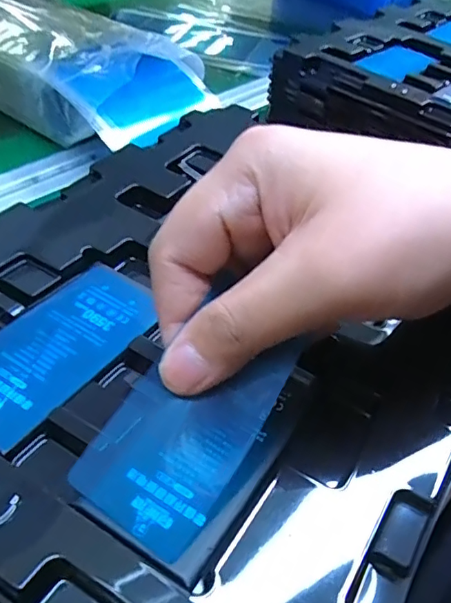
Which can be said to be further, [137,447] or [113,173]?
[113,173]

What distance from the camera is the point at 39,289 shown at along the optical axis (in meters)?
0.217

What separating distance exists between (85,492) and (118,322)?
72 millimetres

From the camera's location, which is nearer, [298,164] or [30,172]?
[298,164]

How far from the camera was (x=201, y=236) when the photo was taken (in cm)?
14.8

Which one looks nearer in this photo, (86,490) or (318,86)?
(86,490)

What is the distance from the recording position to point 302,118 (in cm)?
41.5

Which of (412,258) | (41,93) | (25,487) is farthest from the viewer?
(41,93)

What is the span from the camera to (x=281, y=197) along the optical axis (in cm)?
14.2

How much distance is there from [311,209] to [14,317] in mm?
130

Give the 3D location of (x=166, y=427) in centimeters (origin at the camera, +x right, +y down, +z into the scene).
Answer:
(-2.0, 4.3, 16.9)

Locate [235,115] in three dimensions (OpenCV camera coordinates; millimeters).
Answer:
(8, -119, 337)

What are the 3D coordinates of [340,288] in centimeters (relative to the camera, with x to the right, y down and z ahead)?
(3.0, -0.3, 13.0)

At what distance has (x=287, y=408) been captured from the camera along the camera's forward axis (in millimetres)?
179

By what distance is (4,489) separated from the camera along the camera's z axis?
5.89 inches

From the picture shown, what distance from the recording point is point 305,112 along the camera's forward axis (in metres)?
0.413

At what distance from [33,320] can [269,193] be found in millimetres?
114

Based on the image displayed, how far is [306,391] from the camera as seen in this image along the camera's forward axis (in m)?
0.186

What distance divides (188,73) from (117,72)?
6.5 cm

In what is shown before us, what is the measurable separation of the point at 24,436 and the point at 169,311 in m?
0.064

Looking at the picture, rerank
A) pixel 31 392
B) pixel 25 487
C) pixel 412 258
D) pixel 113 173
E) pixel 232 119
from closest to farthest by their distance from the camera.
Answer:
1. pixel 412 258
2. pixel 25 487
3. pixel 31 392
4. pixel 113 173
5. pixel 232 119

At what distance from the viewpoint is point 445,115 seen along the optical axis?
13.59 inches
